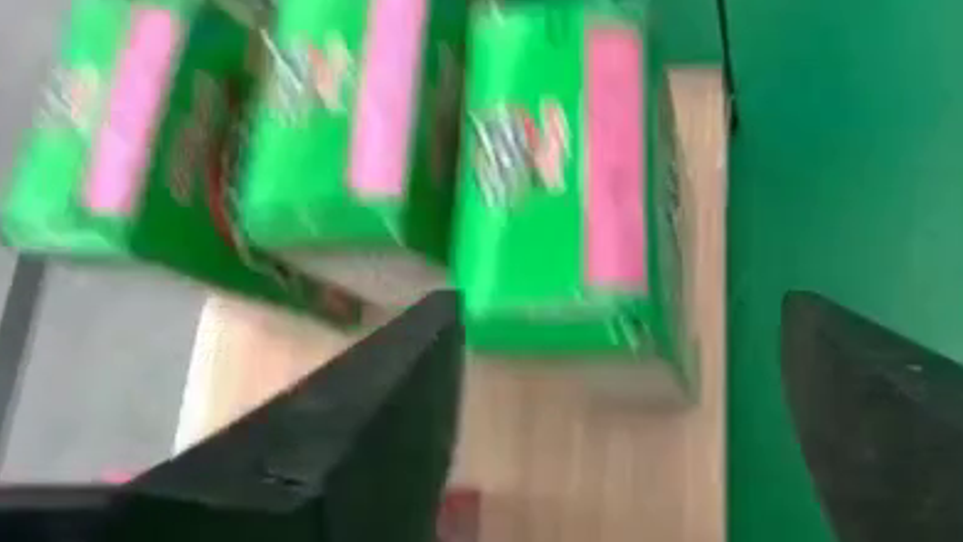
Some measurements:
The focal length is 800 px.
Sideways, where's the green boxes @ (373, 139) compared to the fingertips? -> 1.9 inches left
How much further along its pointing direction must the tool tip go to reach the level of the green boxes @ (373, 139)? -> 2.7 inches
